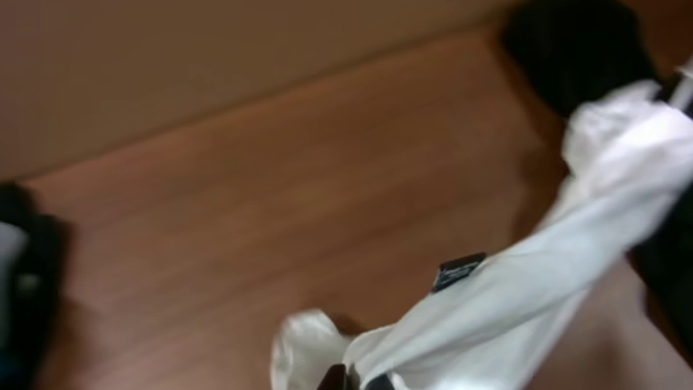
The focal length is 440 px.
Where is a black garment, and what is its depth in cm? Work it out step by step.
Pixel: (570, 35)
Opposite edges: (522, 69), (637, 18)
Size in the image = √((637 - 522)² + (69 - 18)²) = 126 px
True size ≈ 14.9 cm
Depth = focal length × true size / size in the image = 440 × 14.9 / 126 = 52.0 cm
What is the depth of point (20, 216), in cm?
45.4
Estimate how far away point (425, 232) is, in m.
0.462
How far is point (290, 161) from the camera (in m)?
0.503
